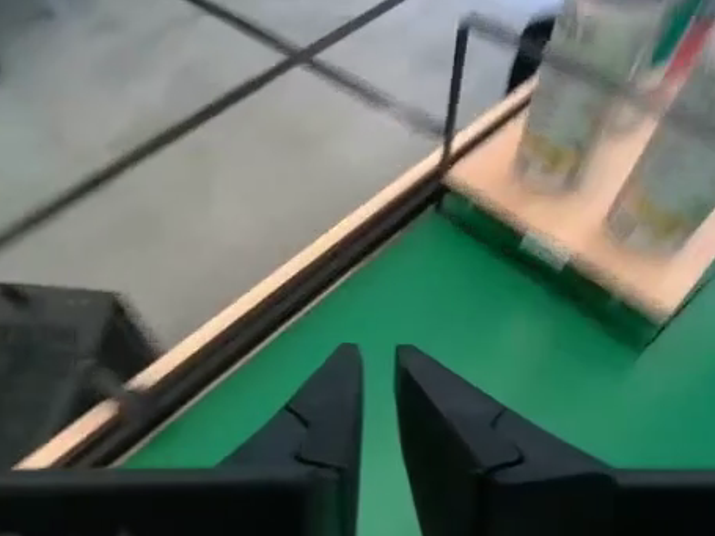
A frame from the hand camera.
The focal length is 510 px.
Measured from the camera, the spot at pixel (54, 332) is 739mm away.
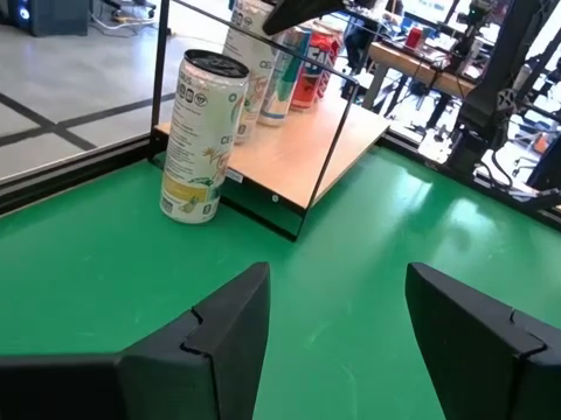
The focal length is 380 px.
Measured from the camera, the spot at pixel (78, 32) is 3170mm away.
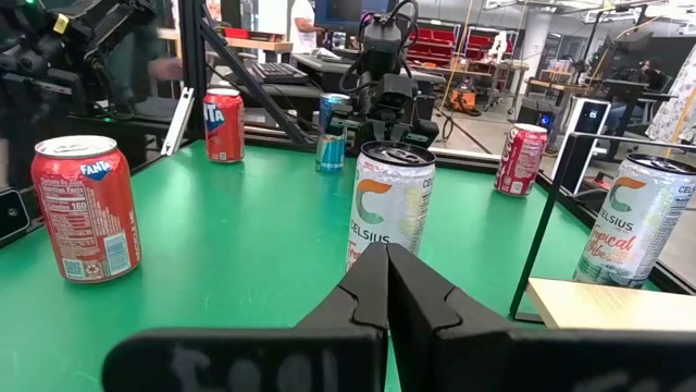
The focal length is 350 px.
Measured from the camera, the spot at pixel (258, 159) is 680mm away.
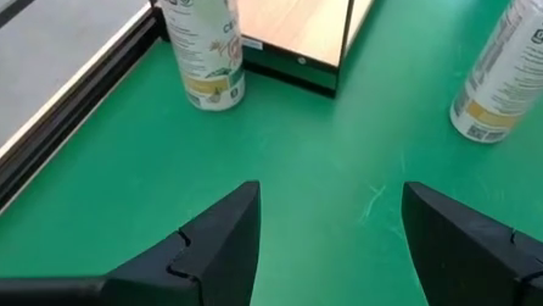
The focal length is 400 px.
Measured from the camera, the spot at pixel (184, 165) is 363mm away.
